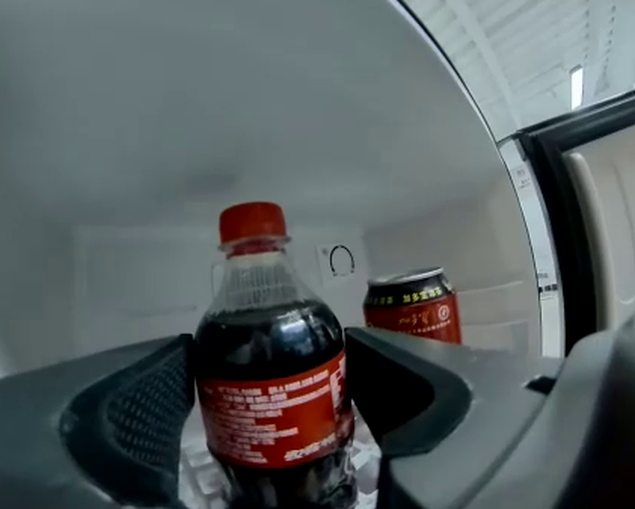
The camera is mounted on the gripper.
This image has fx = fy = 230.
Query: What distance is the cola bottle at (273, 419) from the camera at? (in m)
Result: Depth: 0.070 m.
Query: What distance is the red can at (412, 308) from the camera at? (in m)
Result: Depth: 0.135 m.
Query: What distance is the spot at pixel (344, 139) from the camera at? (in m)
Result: Depth: 0.104 m.
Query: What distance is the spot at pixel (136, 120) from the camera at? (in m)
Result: Depth: 0.051 m.
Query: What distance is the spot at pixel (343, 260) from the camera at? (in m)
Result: Depth: 0.309 m.
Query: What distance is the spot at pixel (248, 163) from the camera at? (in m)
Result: Depth: 0.102 m.
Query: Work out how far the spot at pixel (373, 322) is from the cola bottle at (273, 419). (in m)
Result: They're about 0.091 m apart.
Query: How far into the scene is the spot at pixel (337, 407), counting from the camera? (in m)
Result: Around 0.081 m.
